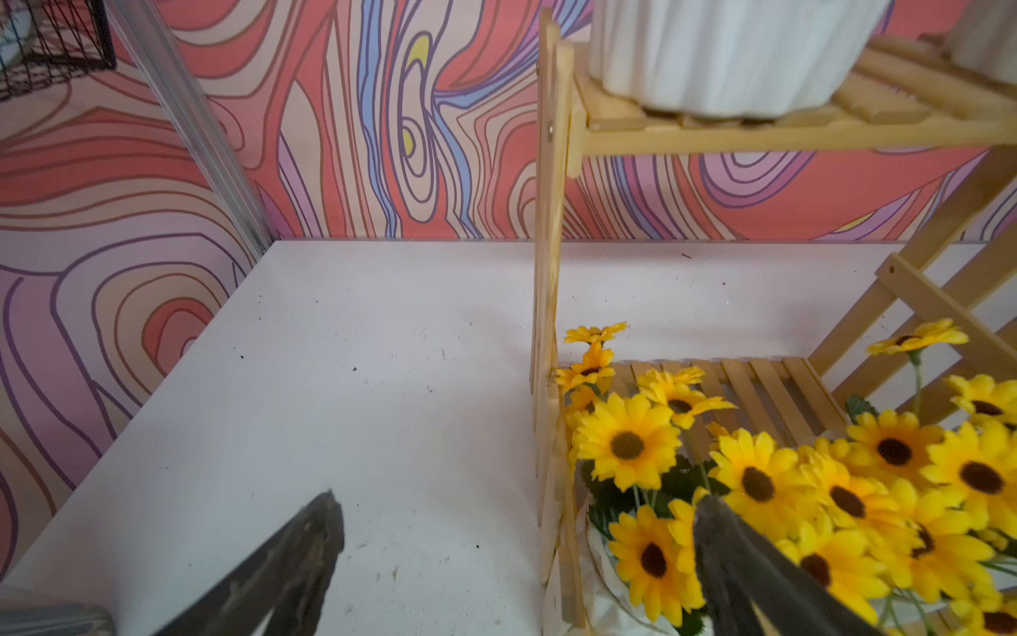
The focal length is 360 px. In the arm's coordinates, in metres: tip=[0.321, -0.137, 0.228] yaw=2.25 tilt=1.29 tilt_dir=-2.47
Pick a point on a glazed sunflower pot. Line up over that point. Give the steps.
Glazed sunflower pot: at (711, 58)
Where the gripper would land: below the image
Gap right in the image ≈ 0.057 m
Gap up in the image ≈ 0.088 m
Image right, in the arm's axes = (cos(yaw), sin(yaw)) = (cos(2.25), sin(2.25)) = (-0.628, 0.778)
Image up, in the arm's axes = (-sin(yaw), cos(yaw)) = (-0.778, -0.628)
Move = gap right · image right + gap up · image up = 0.057 · (-0.628, 0.778) + 0.088 · (-0.778, -0.628) = (-0.104, -0.011) m
Target = tip + move = (0.321, -0.137) + (-0.104, -0.011) = (0.217, -0.148) m
Distance to move = √((-0.104)² + (-0.011)²) = 0.105 m
Lined up before moving (within 0.02 m)? 0.105 ≥ 0.02, so no
